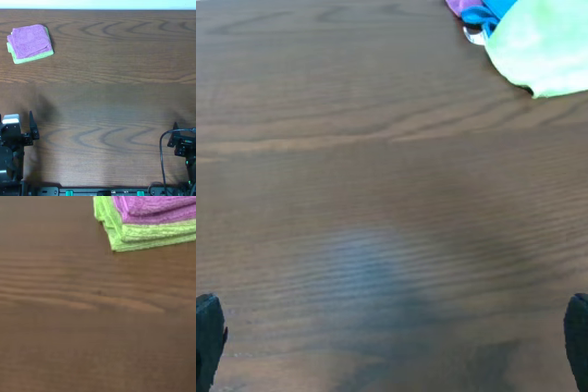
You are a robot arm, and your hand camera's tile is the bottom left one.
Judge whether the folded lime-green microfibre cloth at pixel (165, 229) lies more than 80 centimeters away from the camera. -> nope
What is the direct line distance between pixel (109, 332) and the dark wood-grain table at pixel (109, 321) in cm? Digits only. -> 1.3
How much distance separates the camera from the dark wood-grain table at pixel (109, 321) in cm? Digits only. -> 31.3
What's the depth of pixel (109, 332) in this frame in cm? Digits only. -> 30.3
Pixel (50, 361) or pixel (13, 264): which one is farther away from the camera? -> pixel (13, 264)
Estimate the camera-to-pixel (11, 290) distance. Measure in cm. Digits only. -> 36.2
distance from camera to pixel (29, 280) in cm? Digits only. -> 37.0
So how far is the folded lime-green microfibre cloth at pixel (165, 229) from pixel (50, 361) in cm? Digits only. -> 17.2
